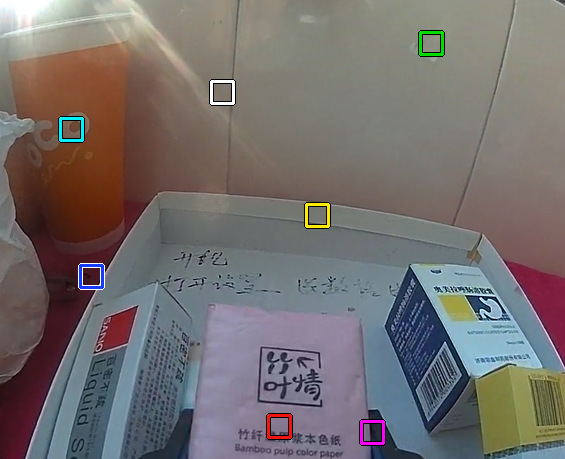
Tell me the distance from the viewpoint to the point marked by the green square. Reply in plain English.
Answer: I'd say 249 mm.
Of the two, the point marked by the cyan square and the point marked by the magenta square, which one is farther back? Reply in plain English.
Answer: The point marked by the cyan square is further away.
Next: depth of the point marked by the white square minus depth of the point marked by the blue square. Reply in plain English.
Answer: About 40 mm.
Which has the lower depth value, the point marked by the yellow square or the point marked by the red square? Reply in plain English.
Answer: the point marked by the red square
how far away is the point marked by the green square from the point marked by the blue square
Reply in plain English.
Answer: Roughly 292 mm.
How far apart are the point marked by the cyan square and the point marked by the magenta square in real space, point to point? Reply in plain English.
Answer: 225 mm
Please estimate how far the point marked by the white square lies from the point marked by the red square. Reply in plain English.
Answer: About 251 mm.
